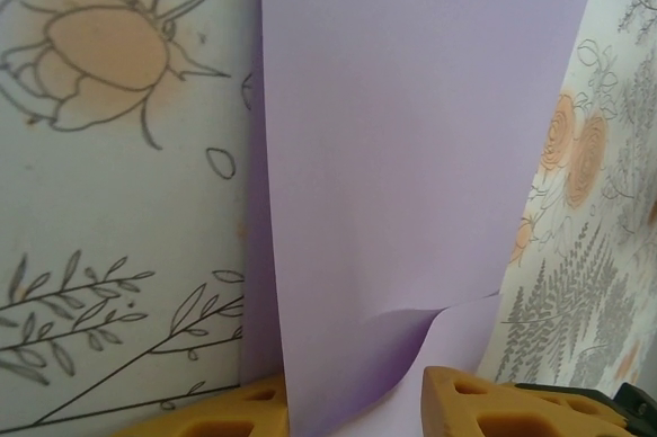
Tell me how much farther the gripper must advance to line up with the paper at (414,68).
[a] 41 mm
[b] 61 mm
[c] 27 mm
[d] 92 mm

[c]

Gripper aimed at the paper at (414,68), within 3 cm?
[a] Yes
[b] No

[b]

